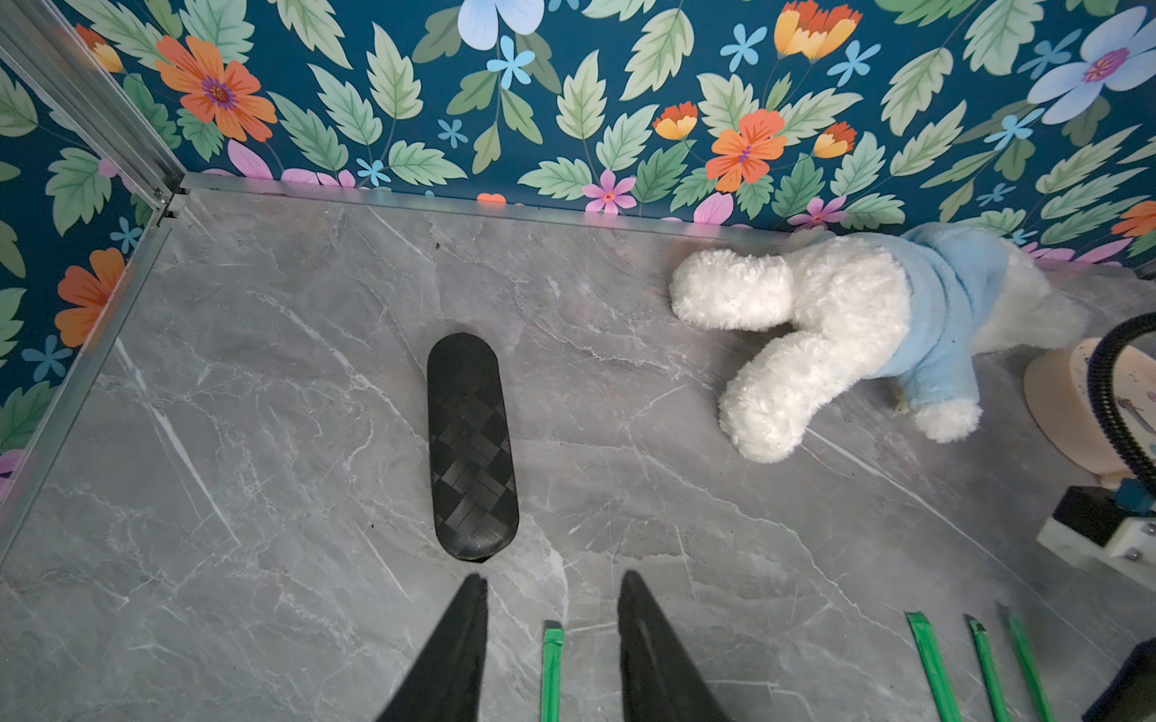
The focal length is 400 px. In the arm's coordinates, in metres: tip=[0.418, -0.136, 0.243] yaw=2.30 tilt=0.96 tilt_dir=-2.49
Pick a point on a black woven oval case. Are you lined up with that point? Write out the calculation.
Black woven oval case: at (468, 443)
Spot straight below the gripper: (522, 591)
Offset right in the image: about -0.045 m
Offset up in the image: about 0.090 m
Image right, in the arm's axes = (cos(yaw), sin(yaw)) = (cos(2.30), sin(2.30)) = (-0.666, 0.746)
Image up, in the arm's axes = (-sin(yaw), cos(yaw)) = (-0.746, -0.666)
Move = offset right * image right + offset up * image up = -0.045 * (-0.666, 0.746) + 0.090 * (-0.746, -0.666) = (-0.037, -0.094) m
Target = tip + move = (0.418, -0.136) + (-0.037, -0.094) = (0.381, -0.230) m
Distance to move = sqrt((-0.037)^2 + (-0.094)^2) = 0.101 m
Lined up (within 0.02 m)? 0.101 >= 0.02, so no
